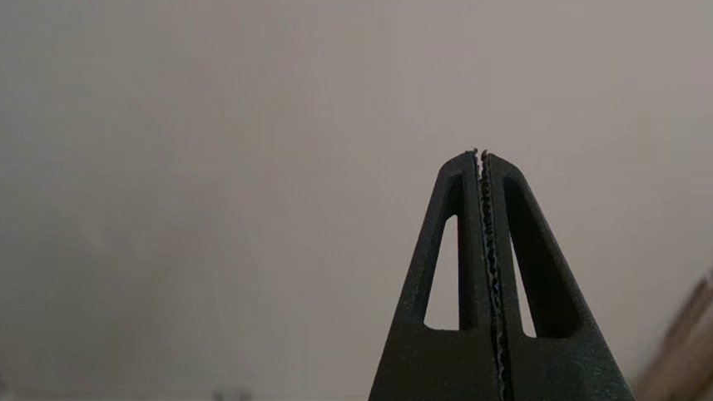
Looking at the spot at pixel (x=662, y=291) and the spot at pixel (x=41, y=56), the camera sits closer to the spot at pixel (x=41, y=56).
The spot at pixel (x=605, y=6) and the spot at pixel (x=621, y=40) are 1.4 inches apart.
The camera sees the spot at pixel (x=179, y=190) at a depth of 21.9 inches.
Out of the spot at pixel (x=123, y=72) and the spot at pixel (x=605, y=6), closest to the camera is the spot at pixel (x=605, y=6).
